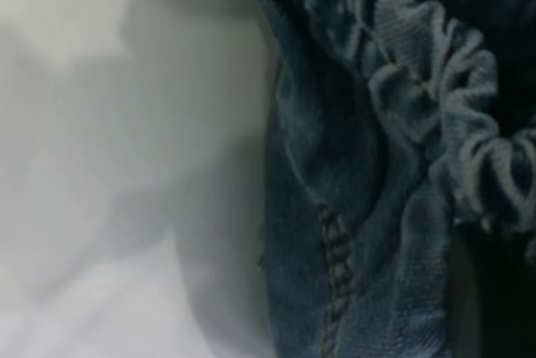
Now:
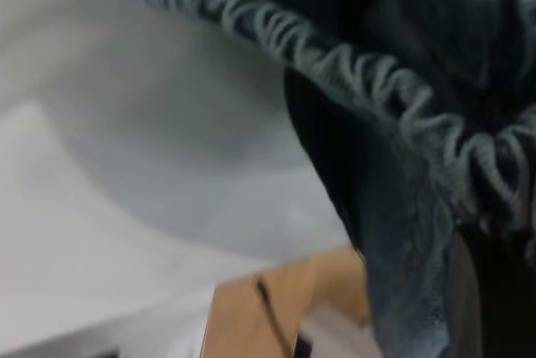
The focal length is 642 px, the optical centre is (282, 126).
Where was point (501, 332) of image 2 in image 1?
on the gripper
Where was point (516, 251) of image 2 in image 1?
on the gripper
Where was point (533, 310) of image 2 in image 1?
on the gripper
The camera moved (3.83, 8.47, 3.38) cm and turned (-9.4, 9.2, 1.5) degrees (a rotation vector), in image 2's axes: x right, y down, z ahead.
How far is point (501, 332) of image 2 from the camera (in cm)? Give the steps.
In image 1: it moves with the camera, so can't triangulate
Depth by eye ≈ 8.8 cm
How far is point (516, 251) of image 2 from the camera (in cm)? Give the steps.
In image 1: it moves with the camera, so can't triangulate
Depth by eye ≈ 11.7 cm
